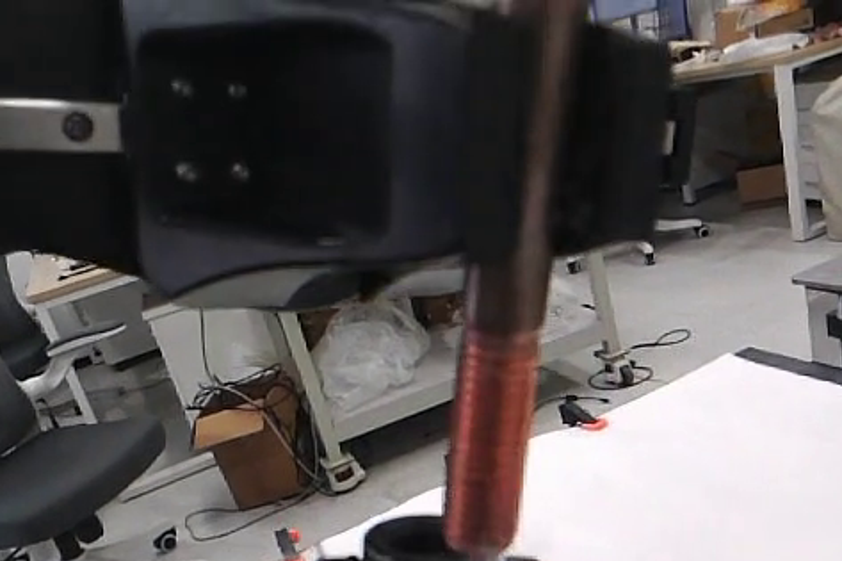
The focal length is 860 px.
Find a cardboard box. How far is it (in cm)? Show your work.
Location: (257, 463)
Edges: (198, 450), (284, 444)
Size in the image = √((284 - 198)² + (450 - 444)²) = 86 px
Real size ≈ 25.1 cm
Distance = focal length × real size / size in the image = 860 × 25.1 / 86 = 251.0 cm
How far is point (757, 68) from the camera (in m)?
3.588
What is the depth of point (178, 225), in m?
0.143
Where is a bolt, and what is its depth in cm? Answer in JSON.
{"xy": [79, 125], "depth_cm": 15.7}
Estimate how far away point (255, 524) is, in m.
2.583
